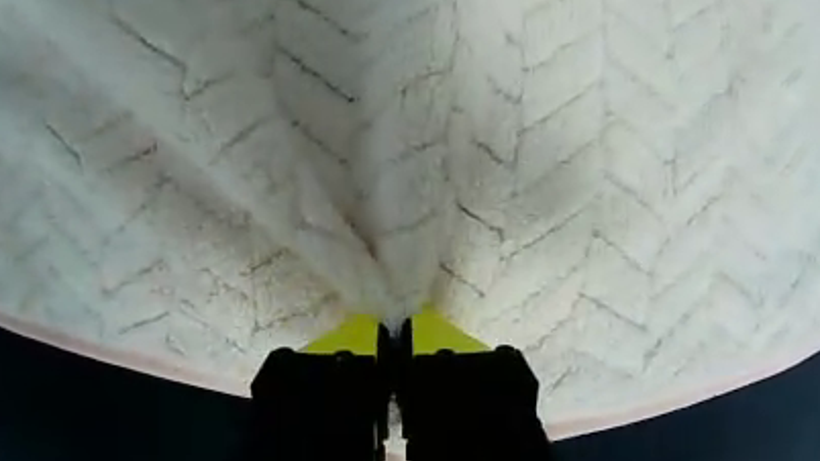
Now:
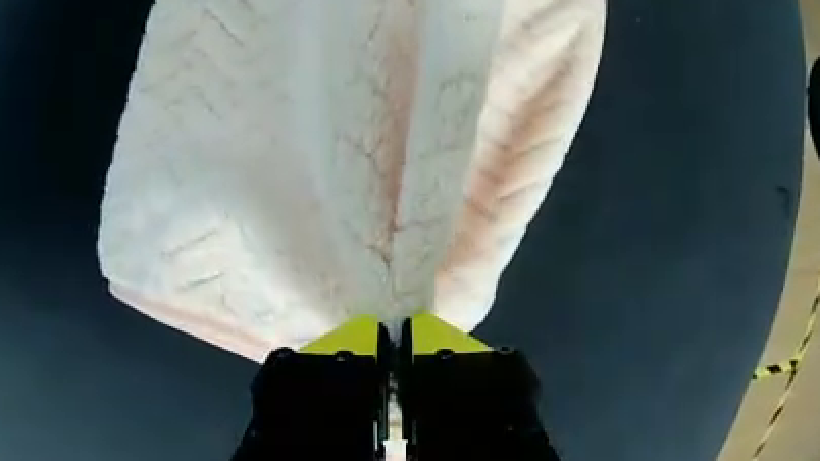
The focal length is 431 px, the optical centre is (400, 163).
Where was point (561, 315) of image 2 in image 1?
[677, 450]
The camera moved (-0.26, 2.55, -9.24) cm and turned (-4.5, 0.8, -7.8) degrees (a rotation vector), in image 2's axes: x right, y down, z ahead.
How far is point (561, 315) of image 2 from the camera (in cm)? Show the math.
Match in image 1: (677, 450)
Lens distortion: too large to triangulate
Depth: about 20.4 cm
